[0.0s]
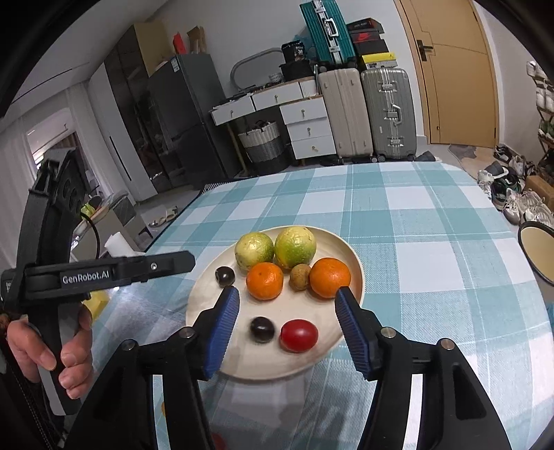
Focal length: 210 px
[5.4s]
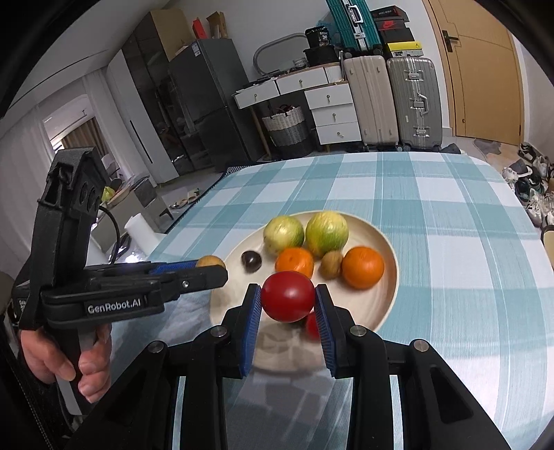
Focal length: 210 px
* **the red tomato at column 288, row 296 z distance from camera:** 11.6 centimeters
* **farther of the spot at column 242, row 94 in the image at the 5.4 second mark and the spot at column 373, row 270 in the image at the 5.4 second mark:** The spot at column 242, row 94 in the image at the 5.4 second mark
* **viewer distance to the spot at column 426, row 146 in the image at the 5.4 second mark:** 135.1 centimeters
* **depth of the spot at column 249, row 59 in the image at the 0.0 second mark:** 155.9 centimeters
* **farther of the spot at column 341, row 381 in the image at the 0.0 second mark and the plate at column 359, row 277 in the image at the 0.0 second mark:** The plate at column 359, row 277 in the image at the 0.0 second mark
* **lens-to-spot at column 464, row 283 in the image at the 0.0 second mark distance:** 17.2 centimeters
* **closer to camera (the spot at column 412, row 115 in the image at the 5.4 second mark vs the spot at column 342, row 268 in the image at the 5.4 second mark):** The spot at column 342, row 268 in the image at the 5.4 second mark
